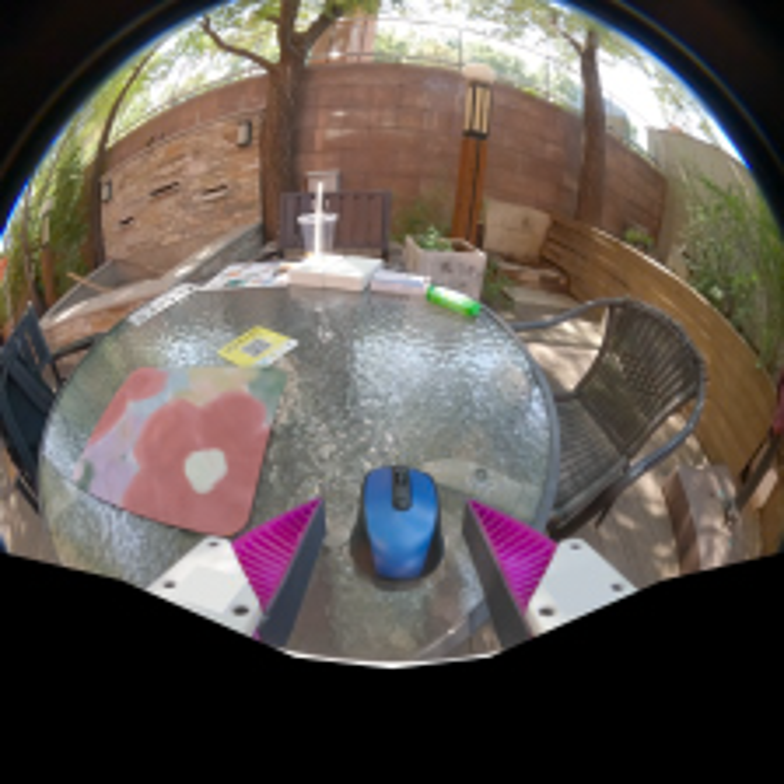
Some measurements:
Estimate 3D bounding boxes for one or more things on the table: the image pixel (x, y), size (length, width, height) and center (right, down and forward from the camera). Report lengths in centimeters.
blue computer mouse: [397, 533], [8.0, 6.0, 3.3], [0.2, 9.1, 19.6] cm

